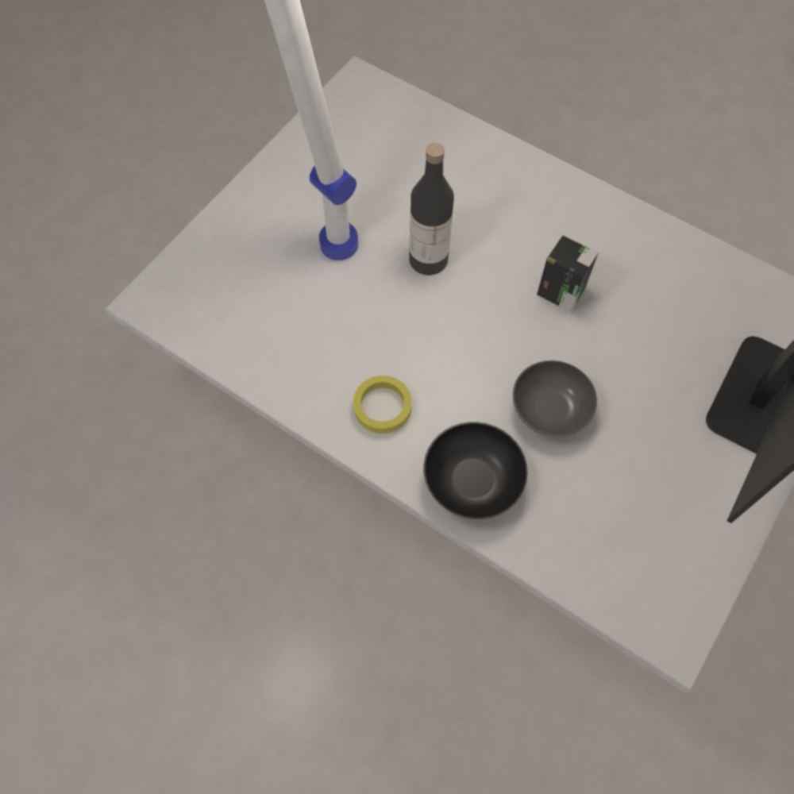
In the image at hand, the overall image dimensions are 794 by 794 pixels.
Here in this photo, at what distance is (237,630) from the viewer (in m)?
1.950

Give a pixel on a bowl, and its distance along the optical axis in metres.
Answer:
(475, 470), 1.432 metres

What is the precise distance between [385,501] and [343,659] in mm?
390

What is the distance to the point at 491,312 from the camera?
62.01 inches

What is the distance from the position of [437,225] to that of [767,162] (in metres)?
1.575

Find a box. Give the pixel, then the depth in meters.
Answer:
(566, 273), 1.488 meters

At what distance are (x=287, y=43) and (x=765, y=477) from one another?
88.9 cm

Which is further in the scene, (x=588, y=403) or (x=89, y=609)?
(x=89, y=609)

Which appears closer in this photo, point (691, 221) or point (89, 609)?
point (89, 609)

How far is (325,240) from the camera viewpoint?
1603mm

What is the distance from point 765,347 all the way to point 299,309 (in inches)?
33.75

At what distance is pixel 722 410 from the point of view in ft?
4.843

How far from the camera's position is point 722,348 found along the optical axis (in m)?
1.542

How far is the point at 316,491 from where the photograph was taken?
2099 millimetres

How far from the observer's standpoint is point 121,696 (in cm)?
188.5

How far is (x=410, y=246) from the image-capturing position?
5.166ft

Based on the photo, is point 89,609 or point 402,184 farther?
point 89,609

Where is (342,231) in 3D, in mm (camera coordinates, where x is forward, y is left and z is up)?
(1569, 101, 308)

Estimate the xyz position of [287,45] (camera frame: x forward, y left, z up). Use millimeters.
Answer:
(1147, 149, 479)
